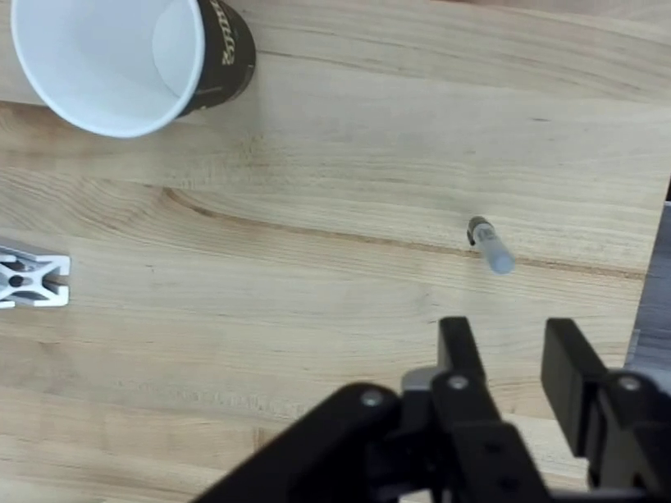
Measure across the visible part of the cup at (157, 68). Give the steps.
Physical size ~ 11.9 cm
Endpoints: (23, 68), (253, 68)
Size in pixels = 253 - 23 = 230 px
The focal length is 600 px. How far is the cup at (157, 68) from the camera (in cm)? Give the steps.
Depth = focal length * physical size / size in pixels = 600 * 11.9 / 230 = 31.0 cm
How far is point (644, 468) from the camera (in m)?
0.097
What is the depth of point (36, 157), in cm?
40.3
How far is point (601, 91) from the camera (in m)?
0.349
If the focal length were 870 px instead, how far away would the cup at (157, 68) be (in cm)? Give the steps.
Depth = focal length * physical size / size in pixels = 870 * 11.9 / 230 = 45.0 cm
